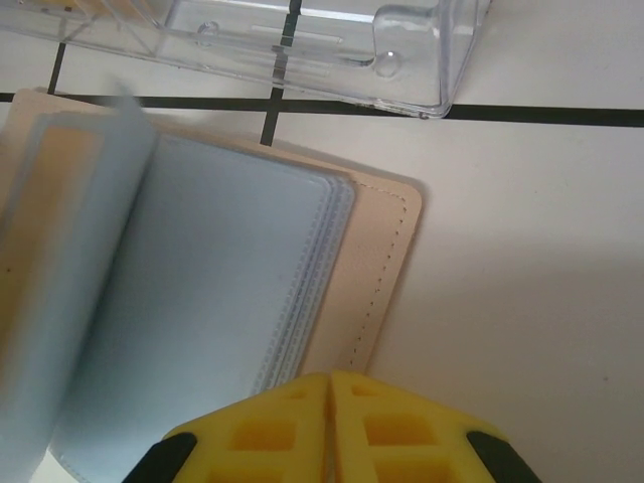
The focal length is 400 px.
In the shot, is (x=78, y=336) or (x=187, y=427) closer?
(x=187, y=427)

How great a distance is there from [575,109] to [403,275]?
5.3 centimetres

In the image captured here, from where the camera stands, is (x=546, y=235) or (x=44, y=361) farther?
(x=44, y=361)

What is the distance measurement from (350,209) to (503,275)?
39 mm

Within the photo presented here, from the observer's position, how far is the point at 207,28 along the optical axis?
127 millimetres

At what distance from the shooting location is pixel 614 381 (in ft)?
0.256

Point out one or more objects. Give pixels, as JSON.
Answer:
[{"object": "clear plastic tray", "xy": [303, 51]}]

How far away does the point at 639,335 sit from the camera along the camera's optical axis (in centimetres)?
7.8

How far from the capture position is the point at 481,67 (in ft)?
0.313

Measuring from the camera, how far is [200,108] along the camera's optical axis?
0.124 m

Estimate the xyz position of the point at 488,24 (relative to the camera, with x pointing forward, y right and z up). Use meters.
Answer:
(0.096, 0.041, 0.054)

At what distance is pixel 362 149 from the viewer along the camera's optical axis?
0.103 metres

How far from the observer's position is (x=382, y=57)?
104 mm

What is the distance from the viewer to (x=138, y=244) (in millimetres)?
118

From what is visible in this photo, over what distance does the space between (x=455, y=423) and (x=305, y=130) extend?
0.080 m

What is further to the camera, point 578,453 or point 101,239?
point 101,239

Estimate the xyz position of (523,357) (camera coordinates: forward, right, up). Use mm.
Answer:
(84, 43, -24)
